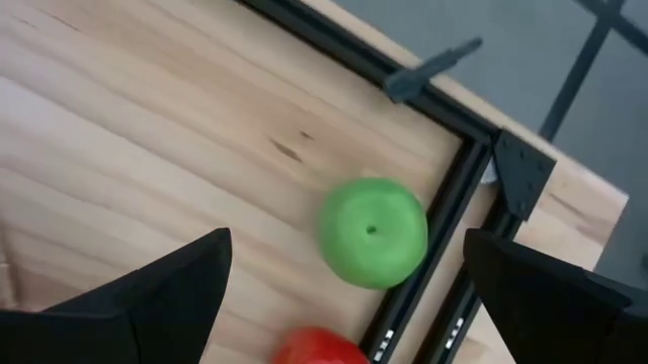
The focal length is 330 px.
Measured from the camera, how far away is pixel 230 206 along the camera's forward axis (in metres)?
0.265

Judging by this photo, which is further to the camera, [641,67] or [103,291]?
[641,67]

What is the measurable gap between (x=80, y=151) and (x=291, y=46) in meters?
0.183

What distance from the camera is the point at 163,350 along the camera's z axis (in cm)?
6.8

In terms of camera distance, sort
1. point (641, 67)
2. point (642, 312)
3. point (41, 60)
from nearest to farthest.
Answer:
point (642, 312)
point (41, 60)
point (641, 67)

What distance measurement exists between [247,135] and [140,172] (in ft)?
0.286

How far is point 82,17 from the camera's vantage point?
0.801 ft

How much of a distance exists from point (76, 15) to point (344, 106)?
0.709 ft

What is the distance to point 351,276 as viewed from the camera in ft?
0.717

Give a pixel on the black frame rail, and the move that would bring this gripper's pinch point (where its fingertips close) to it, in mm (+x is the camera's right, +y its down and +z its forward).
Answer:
[435, 252], offset (87, 40, 168)

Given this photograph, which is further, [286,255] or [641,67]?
[641,67]

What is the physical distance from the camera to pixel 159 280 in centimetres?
6.8

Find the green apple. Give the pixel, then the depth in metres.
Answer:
(372, 232), 0.217 metres

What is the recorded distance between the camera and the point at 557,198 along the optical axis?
1.015 ft

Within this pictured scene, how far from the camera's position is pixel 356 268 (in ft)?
0.699

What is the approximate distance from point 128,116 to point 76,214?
0.275 ft

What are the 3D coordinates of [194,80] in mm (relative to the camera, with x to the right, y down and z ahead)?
(-100, -82, 259)

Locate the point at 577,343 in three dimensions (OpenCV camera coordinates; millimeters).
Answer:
(52, 32, 65)

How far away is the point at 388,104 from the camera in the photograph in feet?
0.940
